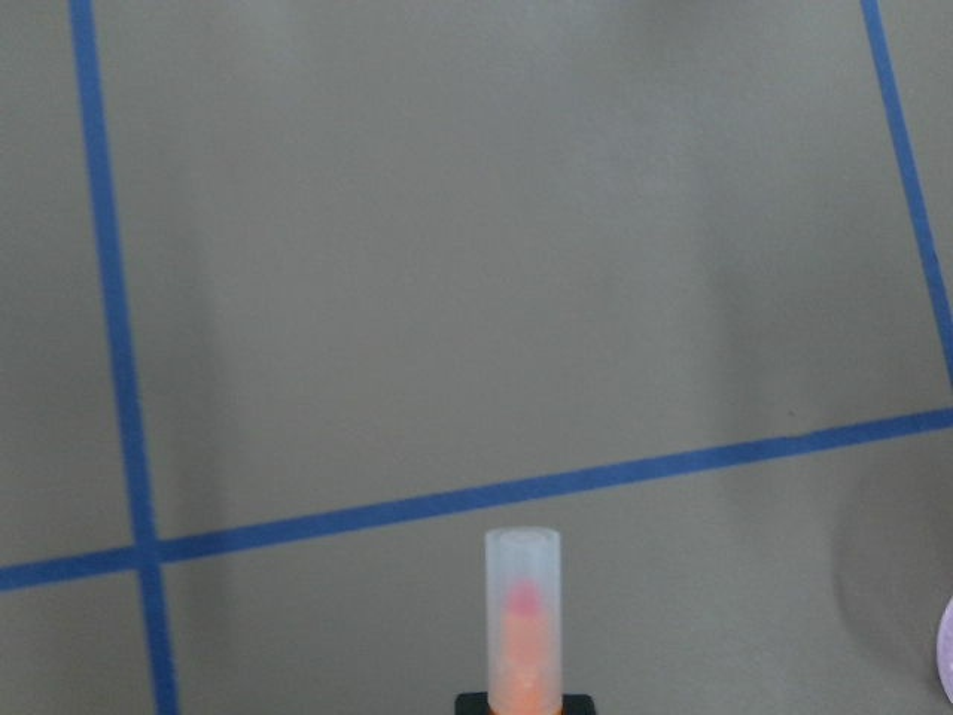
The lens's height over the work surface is 13 inches.
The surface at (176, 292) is 0 inches above the work surface.
